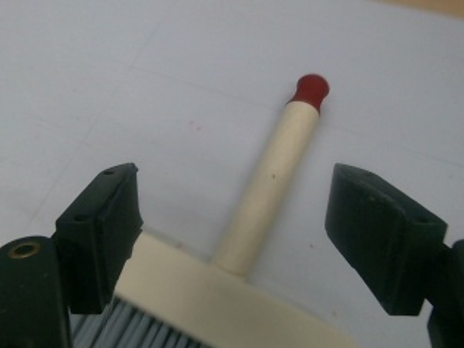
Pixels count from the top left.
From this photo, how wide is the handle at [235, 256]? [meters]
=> approx. 0.021 m
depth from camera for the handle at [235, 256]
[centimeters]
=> approx. 17.5 cm
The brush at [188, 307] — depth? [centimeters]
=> approx. 15.7 cm
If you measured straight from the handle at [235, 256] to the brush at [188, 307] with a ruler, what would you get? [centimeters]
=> approx. 3.7 cm
